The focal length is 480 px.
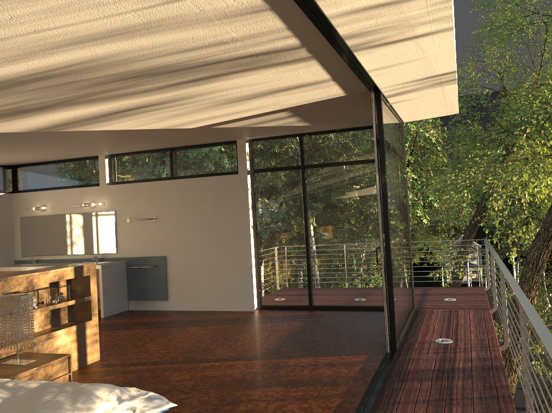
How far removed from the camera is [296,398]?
3552mm

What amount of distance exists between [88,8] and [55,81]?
0.90 metres

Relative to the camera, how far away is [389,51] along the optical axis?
3576 mm

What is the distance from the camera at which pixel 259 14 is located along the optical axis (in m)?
2.61

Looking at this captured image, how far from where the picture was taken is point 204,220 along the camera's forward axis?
23.7 feet

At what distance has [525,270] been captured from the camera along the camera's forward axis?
8256 mm

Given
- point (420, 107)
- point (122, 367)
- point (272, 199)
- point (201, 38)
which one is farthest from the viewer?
point (272, 199)

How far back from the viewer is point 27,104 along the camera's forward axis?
330 centimetres

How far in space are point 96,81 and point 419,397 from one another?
10.00 ft

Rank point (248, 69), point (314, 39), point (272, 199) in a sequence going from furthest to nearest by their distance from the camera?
point (272, 199) > point (248, 69) > point (314, 39)

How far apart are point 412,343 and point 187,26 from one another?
142 inches

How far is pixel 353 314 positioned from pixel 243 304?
1646 millimetres

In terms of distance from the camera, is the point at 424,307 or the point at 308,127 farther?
the point at 424,307

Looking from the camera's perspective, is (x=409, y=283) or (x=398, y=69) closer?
(x=398, y=69)

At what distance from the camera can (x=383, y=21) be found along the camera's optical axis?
3.01 m

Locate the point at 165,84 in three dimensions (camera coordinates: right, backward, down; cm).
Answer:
(-76, -339, -85)

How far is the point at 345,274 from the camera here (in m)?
6.53

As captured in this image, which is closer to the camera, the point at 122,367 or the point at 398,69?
the point at 398,69

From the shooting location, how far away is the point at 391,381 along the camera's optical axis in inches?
146

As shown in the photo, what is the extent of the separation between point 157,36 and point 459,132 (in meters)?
8.64

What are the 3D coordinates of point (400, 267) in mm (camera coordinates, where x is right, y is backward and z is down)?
(1349, -5139, 667)

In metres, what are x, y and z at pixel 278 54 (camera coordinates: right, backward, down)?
(0.02, -3.22, -1.02)

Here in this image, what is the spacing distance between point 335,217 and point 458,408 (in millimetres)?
3668
